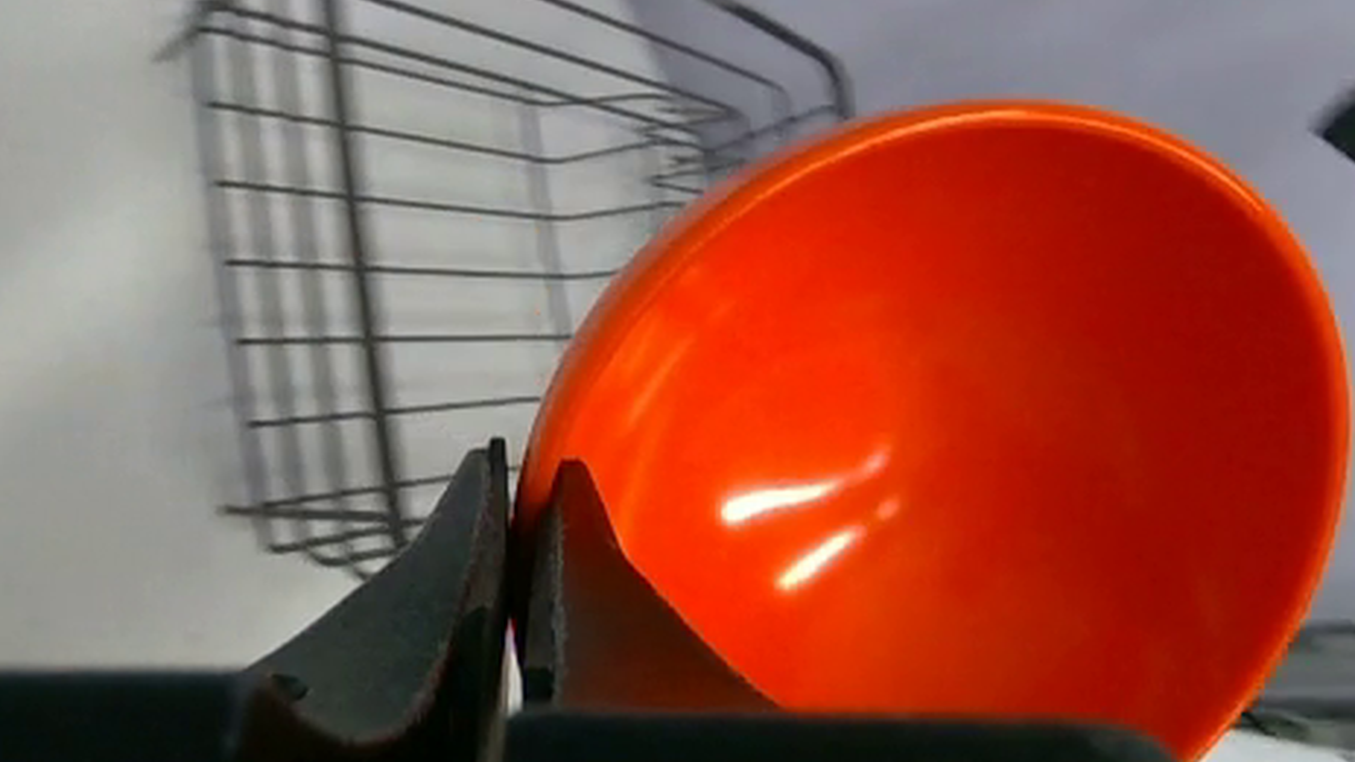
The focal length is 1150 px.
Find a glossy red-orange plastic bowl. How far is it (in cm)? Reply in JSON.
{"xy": [959, 413], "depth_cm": 17.9}
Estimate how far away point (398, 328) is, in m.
0.500
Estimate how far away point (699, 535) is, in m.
0.175
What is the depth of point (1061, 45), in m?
0.663
